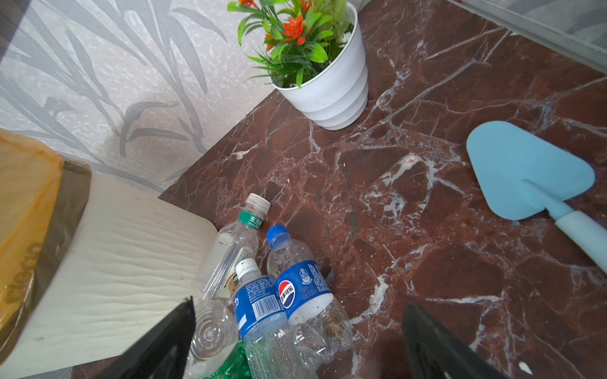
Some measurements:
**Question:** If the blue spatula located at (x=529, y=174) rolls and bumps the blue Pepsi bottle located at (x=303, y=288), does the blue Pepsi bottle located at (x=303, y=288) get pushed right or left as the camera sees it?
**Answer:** left

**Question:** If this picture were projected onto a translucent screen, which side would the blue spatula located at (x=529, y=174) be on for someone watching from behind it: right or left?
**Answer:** left

